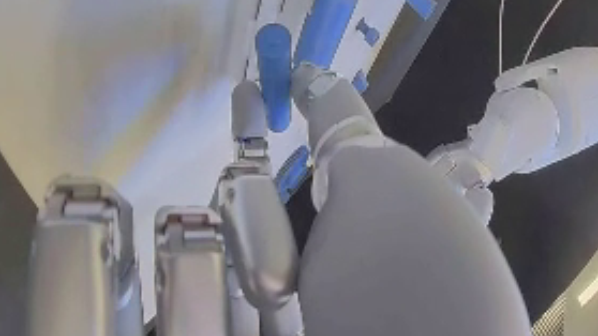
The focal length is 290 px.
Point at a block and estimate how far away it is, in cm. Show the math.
Pixel: (322, 22)
Edges: (309, 13), (346, 28)
Size in pixels = √((346 − 309)² + (28 − 13)²) = 40 px
Physical size ≈ 2.1 cm
Distance = focal length × physical size ÷ size in pixels = 290 × 2.1 ÷ 40 = 15.2 cm
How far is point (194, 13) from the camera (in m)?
0.112
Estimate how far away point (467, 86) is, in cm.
69.6
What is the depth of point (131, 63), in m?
0.101
